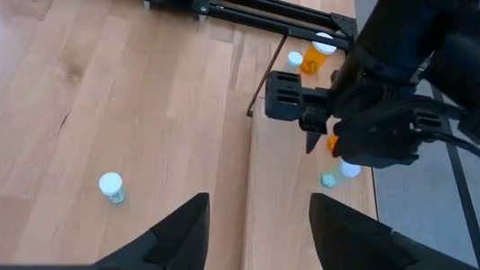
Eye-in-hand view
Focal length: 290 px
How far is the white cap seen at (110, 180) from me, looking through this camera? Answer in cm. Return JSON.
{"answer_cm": 35.0}
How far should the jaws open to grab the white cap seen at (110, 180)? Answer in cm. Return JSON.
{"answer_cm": 2.6}
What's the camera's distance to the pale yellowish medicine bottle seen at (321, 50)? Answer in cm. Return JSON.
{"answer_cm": 51.7}
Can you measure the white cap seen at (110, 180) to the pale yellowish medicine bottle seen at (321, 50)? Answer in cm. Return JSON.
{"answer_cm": 41.6}
